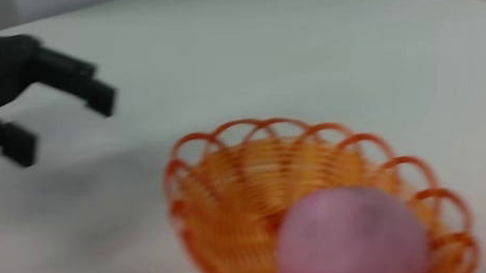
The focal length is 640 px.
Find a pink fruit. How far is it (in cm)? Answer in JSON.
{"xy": [354, 250], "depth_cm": 25.1}
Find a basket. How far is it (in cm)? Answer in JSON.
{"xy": [230, 198], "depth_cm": 35.4}
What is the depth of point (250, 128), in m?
0.453
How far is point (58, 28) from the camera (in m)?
0.726
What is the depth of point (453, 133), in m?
0.409
